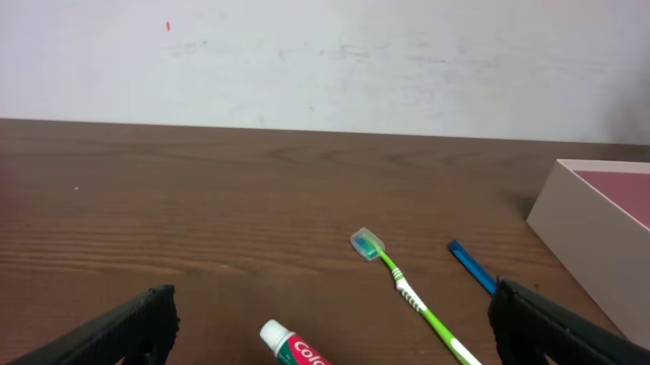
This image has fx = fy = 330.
between pixel column 213, row 37 and pixel column 458, row 107 which is further from camera pixel column 458, row 107
At what distance from the camera does pixel column 401, row 106 appear in mm? A rough figure will do. 595
Need depth of pixel column 118, row 75 from the camera. [mm] A rough figure will do. 538
How far from the camera would you say pixel column 529, row 90 is in mm? A rough figure will do. 593
Depth of pixel column 449, row 49 from the viewer in mm? A rough figure will do. 545
Check: pixel column 17, row 54 nearer than 300 millimetres to camera? Reply YES or NO. NO
